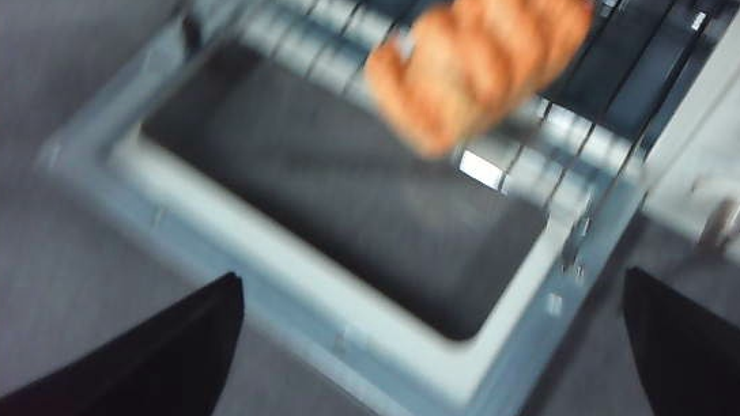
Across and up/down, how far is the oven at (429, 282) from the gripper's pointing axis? Left: 2 mm, down: 124 mm
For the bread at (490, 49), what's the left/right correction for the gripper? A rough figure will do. Right: 24 mm
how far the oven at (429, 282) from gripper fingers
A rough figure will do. 225 mm
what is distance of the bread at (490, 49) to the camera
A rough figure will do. 255 mm
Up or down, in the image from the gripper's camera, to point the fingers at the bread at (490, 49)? Up
